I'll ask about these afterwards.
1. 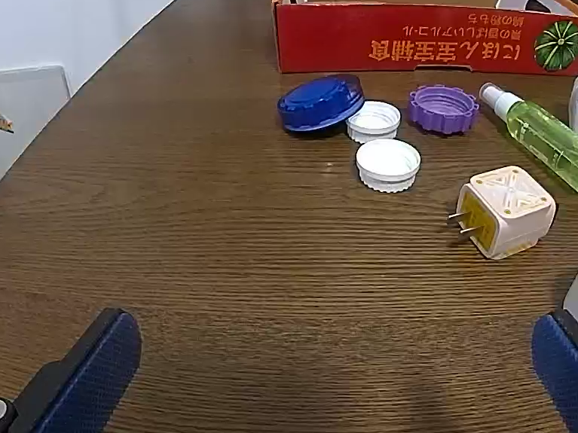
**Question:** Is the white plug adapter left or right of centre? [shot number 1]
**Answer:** right

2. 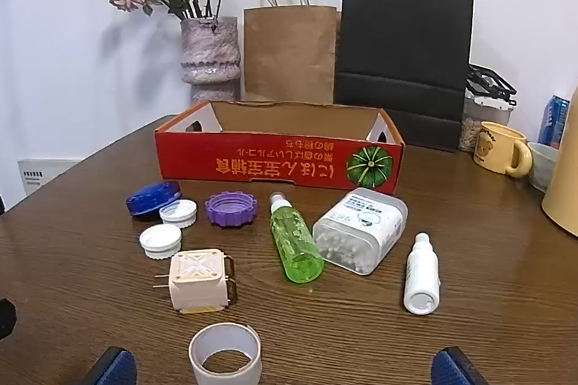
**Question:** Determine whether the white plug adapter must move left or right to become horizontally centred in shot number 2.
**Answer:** right

